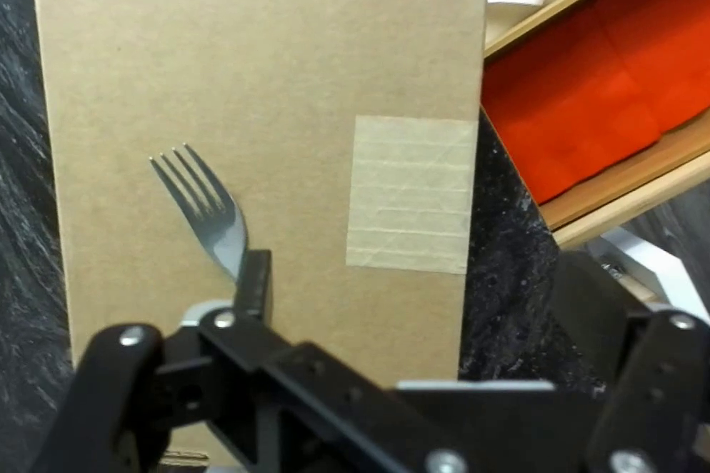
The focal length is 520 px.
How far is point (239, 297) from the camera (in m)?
0.127
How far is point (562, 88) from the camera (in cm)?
44.3
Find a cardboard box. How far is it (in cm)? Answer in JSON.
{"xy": [286, 66], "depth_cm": 24.5}
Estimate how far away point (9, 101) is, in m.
0.348
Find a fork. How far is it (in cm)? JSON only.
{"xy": [222, 233], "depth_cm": 26.4}
